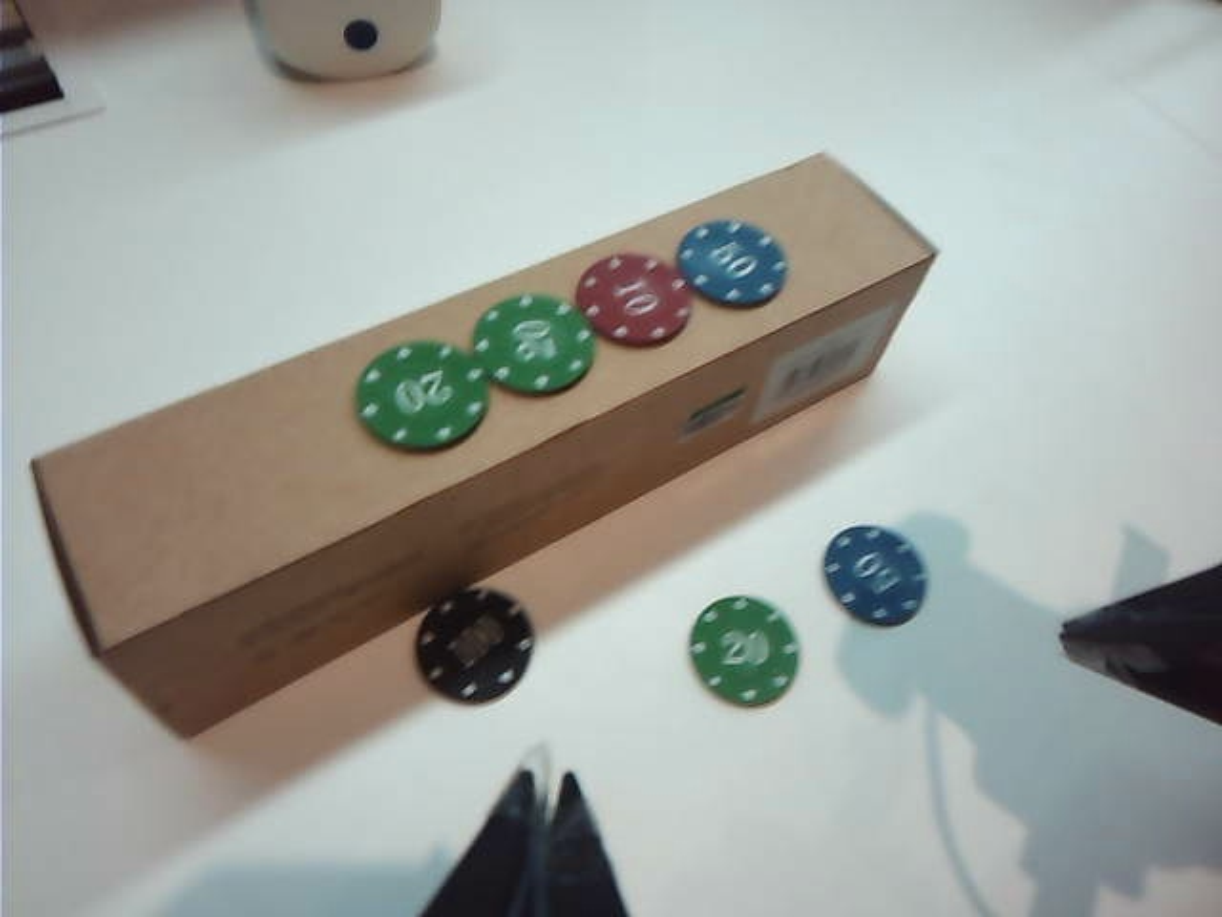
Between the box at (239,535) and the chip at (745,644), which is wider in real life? box
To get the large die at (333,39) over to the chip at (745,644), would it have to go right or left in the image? right
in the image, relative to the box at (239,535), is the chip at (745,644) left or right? right
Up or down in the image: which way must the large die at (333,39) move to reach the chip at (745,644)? down
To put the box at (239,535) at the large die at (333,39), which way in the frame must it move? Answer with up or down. up
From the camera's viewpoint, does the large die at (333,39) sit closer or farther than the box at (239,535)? farther
